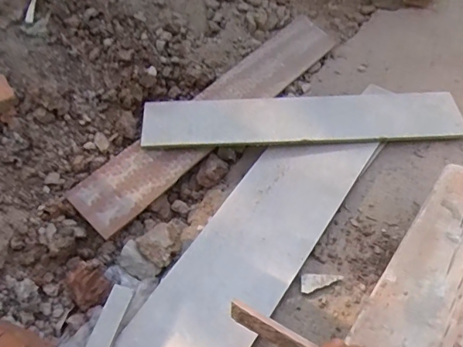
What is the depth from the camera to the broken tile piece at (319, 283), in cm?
64.4
